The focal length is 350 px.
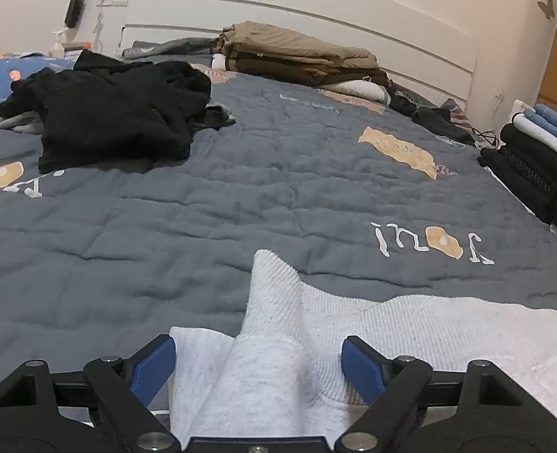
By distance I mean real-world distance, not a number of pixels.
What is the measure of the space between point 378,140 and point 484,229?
1.162 feet

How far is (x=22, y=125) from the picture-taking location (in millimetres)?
386

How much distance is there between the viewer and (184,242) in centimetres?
28.5

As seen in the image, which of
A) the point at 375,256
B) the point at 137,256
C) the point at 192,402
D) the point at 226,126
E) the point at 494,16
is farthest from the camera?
the point at 494,16

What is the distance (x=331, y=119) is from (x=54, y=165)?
635 millimetres

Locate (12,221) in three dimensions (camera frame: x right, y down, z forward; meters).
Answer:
(-0.241, -0.010, 0.251)

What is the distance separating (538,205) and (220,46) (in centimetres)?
114.8

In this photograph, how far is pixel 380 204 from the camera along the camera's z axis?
1.498ft

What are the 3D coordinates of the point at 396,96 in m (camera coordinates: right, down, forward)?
(0.480, -0.531, 1.296)

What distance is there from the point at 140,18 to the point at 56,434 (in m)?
1.686

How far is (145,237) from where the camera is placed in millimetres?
276

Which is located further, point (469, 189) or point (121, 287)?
point (469, 189)

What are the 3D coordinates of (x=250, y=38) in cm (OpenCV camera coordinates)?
(-8.8, -66.3, 110.2)

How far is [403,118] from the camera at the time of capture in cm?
114.4

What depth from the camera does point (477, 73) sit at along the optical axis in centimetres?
154.1

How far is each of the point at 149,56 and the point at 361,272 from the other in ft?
4.234

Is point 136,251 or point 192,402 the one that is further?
point 136,251

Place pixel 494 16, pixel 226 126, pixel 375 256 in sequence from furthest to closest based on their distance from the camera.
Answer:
pixel 494 16 > pixel 226 126 > pixel 375 256

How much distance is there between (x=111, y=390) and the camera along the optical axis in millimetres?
74

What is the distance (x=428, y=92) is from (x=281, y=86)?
35.14 inches

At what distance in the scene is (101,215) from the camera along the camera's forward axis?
0.289 metres

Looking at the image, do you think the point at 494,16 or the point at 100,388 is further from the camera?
the point at 494,16

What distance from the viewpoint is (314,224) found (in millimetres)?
365
